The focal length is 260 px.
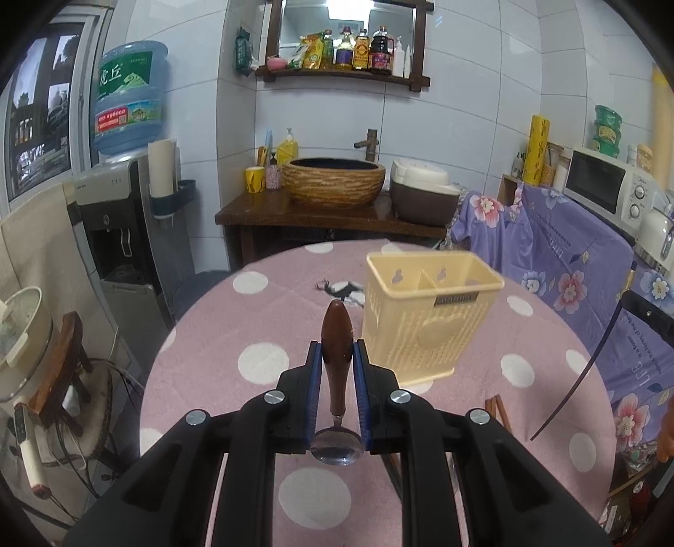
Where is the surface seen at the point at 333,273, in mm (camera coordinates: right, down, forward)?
(-8, -17, 513)

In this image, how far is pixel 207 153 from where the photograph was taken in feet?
2.379

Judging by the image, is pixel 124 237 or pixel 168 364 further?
pixel 124 237

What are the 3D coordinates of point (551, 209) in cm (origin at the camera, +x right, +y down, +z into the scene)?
(87.1, -29.7, 75.6)

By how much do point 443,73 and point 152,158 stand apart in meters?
1.237

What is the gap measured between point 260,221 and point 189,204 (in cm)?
31.9

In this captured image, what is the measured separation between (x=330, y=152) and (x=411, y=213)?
0.562m

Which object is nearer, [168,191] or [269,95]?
[168,191]

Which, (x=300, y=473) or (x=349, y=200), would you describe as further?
(x=349, y=200)

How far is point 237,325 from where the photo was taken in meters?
0.374

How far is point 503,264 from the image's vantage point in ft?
2.530

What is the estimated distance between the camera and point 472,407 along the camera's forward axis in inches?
10.68

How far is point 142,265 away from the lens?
0.668 m

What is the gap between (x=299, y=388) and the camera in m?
0.085

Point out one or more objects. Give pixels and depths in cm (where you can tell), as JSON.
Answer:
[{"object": "water dispenser", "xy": [122, 235]}, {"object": "sink counter", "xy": [333, 214], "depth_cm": 81.5}, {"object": "spoon", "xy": [336, 362], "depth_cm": 11.6}, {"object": "cream plastic utensil holder", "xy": [426, 319], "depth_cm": 23.6}]

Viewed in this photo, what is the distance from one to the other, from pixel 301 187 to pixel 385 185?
1.554 feet

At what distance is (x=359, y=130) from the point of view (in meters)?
1.033

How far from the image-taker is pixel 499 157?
3.426 ft
